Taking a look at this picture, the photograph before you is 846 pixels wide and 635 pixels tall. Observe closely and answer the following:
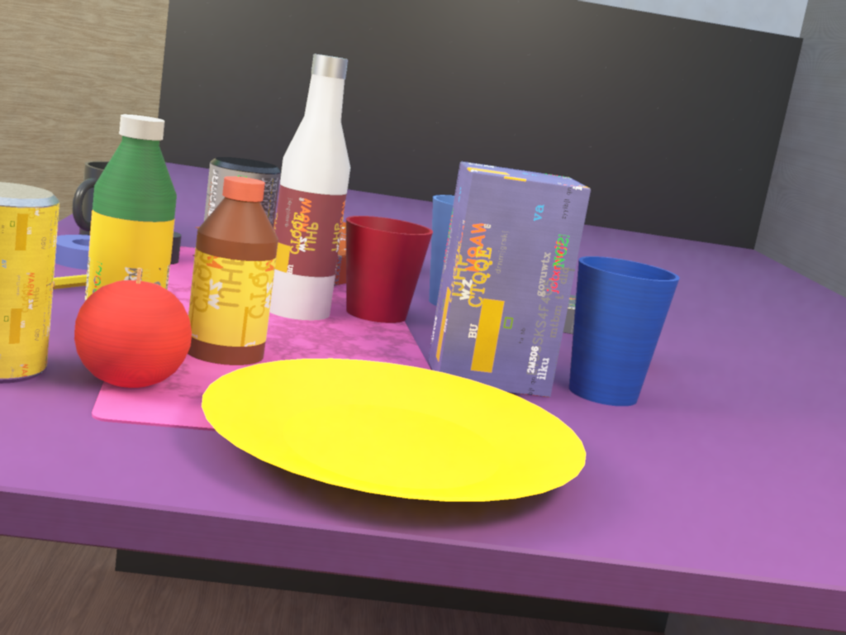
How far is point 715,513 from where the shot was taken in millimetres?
668

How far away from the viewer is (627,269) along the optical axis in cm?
89.7

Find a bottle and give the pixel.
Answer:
(133, 210)

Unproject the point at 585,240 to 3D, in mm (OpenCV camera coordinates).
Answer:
(262, -125, 1723)

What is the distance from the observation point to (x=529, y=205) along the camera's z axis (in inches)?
31.66

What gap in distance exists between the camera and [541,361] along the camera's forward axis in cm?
83.7

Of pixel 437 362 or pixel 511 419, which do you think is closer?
pixel 511 419

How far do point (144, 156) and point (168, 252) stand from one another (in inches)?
2.84

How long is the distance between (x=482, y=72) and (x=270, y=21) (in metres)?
0.369

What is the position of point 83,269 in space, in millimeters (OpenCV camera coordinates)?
(-325, -45, 1018)

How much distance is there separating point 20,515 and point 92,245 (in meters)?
0.262

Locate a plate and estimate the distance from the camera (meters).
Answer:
[393, 429], 0.707 meters

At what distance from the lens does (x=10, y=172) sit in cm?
419.6

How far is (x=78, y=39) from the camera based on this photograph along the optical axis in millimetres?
4242

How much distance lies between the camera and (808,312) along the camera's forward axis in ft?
4.595

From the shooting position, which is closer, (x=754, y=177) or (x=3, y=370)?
(x=3, y=370)

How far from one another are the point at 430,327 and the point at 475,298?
0.197 meters

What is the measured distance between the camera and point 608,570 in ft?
1.906

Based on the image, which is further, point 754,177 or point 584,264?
point 754,177
